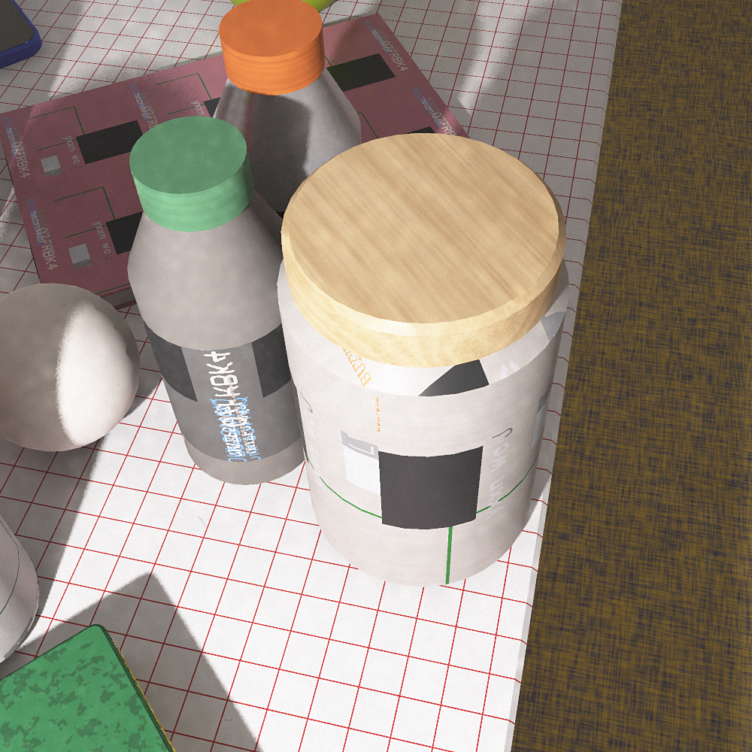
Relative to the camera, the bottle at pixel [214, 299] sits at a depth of 10.4 inches.
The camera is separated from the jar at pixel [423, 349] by 8.5 inches.
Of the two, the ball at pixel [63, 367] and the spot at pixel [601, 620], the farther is the spot at pixel [601, 620].
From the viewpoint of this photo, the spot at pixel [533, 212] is 9.1 inches away.
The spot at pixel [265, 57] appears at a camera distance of 10.9 inches.
